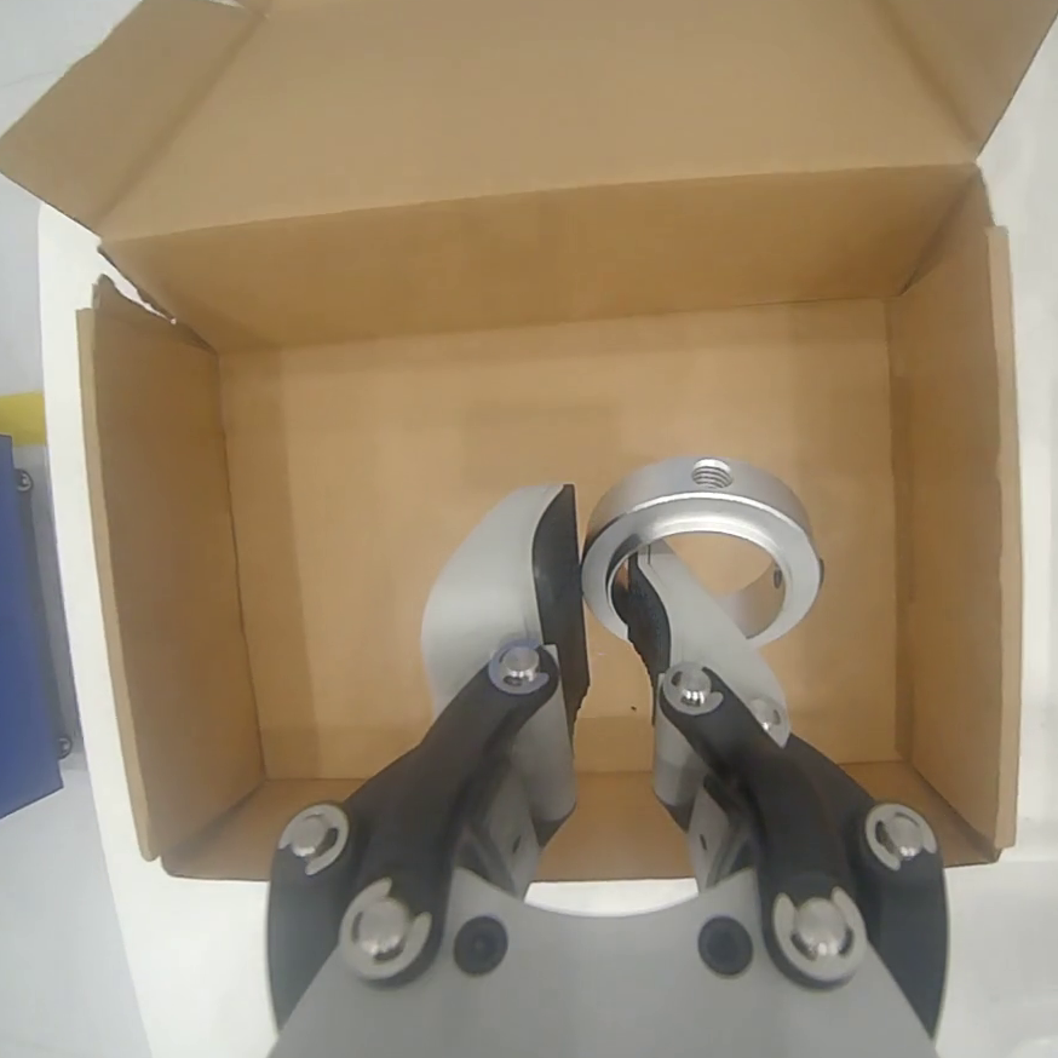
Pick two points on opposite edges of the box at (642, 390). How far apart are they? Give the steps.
Physical size ≈ 31.7 cm
Edge pixels: (84, 390), (1012, 390)
Size in pixels = 1012 - 84 = 928 px
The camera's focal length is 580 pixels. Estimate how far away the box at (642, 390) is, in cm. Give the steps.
Depth = focal length · physical size / size in pixels = 580 · 31.7 / 928 = 19.8 cm
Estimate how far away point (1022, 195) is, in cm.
23.8
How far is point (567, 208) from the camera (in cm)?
19.4
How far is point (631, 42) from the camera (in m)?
0.229
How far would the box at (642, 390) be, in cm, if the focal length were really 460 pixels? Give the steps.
Depth = focal length · physical size / size in pixels = 460 · 31.7 / 928 = 15.7 cm
